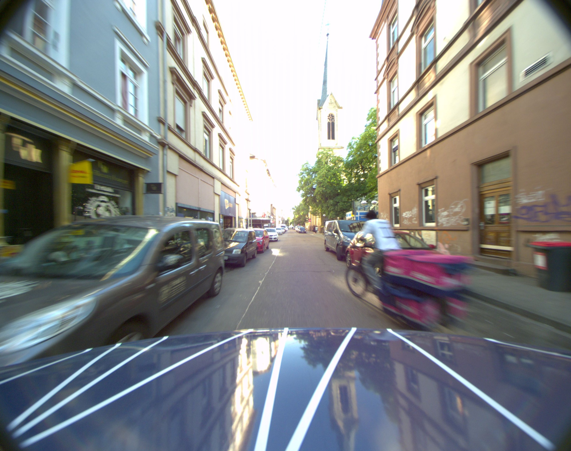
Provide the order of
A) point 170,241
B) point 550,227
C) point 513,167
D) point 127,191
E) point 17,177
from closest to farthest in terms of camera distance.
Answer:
1. point 170,241
2. point 17,177
3. point 550,227
4. point 513,167
5. point 127,191

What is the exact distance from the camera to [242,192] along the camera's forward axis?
74.4ft

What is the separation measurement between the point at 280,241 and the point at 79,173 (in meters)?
18.0

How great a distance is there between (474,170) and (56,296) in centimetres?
1037

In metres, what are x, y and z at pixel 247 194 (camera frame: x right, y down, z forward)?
(-4.96, -4.18, 25.32)

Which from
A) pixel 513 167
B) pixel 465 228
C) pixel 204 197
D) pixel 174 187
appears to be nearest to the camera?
pixel 513 167

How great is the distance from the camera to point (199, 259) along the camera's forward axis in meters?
4.28

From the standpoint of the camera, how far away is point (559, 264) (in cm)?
423

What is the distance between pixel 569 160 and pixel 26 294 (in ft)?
31.6

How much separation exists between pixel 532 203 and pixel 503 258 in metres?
1.86

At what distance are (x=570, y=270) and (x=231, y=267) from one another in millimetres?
8766

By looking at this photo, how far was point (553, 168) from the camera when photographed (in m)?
4.83

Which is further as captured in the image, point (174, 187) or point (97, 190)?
point (174, 187)

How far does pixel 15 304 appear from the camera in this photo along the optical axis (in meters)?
1.80

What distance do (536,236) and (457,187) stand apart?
306 cm

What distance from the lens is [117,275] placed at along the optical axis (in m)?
3.40

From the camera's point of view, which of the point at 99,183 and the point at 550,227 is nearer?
the point at 550,227

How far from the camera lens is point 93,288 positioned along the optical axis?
2.22 meters

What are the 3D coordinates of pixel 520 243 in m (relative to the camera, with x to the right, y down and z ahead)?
(6.50, 0.44, 5.57)

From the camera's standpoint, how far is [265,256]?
11.6m

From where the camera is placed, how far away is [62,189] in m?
4.66

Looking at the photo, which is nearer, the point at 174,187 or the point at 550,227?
the point at 550,227

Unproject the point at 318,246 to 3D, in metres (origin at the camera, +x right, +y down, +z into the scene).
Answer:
(2.59, 1.56, 16.26)
